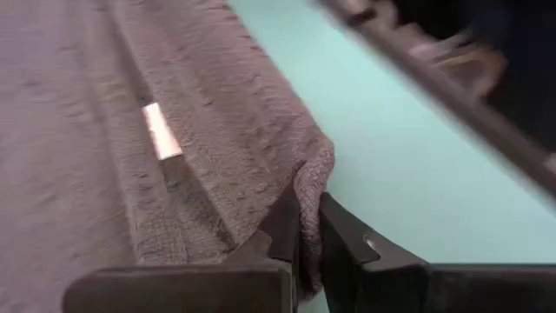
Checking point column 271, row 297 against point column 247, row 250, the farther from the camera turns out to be point column 247, row 250.
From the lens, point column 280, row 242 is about 0.067m away.
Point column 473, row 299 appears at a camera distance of 0.036m.
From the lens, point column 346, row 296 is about 0.065m away.
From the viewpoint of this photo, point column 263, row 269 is 0.035m away.
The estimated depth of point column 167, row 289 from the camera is 0.036m.
